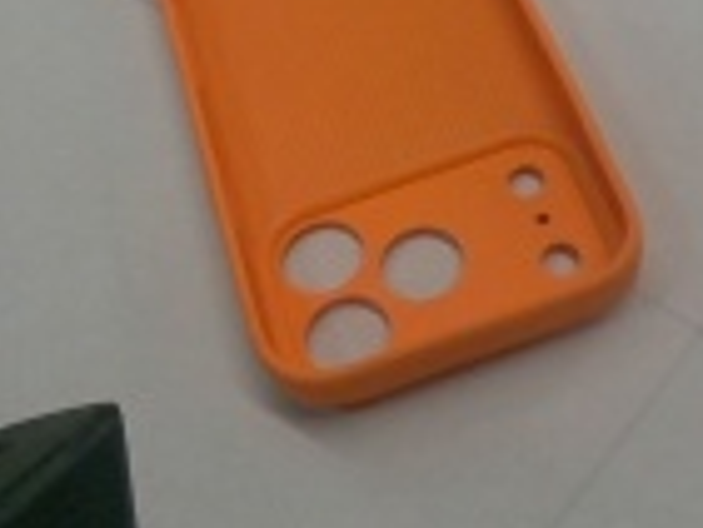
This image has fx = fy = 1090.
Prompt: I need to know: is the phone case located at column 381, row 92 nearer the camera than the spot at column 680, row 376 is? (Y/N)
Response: N

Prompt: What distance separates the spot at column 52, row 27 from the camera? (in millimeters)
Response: 279 mm

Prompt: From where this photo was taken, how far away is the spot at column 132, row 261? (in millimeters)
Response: 240 mm

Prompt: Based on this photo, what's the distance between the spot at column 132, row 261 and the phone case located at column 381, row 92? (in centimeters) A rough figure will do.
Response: 6 cm

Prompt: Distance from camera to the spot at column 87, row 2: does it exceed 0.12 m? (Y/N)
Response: Y

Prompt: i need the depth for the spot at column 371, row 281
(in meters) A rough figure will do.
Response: 0.22 m

